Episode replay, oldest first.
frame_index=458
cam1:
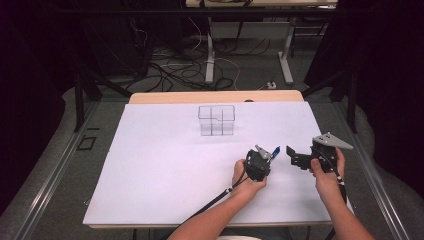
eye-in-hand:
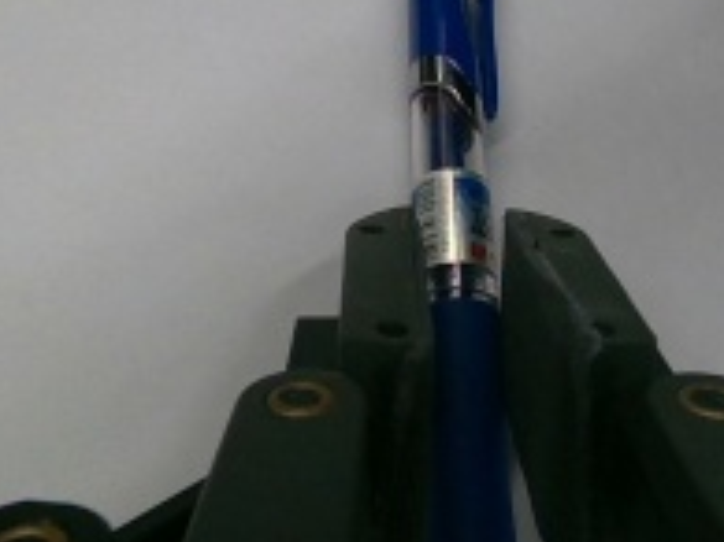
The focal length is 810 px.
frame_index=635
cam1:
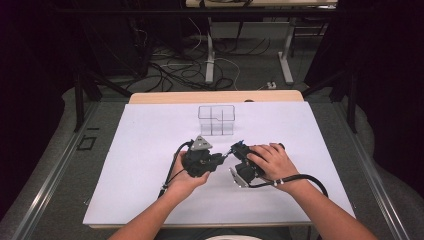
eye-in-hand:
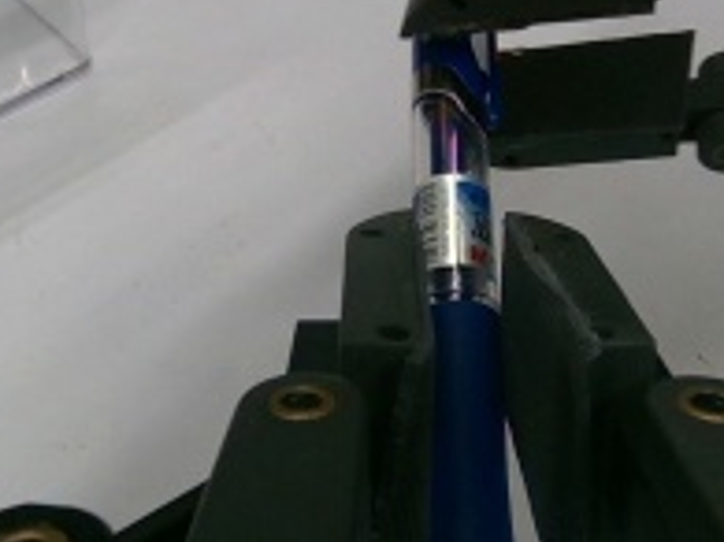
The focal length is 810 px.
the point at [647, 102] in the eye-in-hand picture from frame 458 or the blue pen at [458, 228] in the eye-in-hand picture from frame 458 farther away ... the point at [647, 102] in the eye-in-hand picture from frame 458
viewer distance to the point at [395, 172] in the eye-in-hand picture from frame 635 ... 26 centimeters
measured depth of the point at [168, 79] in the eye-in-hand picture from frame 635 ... 27 centimeters
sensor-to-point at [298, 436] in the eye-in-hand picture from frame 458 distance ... 7 centimeters
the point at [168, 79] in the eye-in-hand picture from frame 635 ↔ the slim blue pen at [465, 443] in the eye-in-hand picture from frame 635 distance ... 21 centimeters
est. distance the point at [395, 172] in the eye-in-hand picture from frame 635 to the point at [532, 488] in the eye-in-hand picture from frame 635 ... 18 centimeters
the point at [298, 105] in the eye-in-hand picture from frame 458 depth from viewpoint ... 13 centimeters
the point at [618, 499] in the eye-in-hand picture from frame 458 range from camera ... 8 centimeters
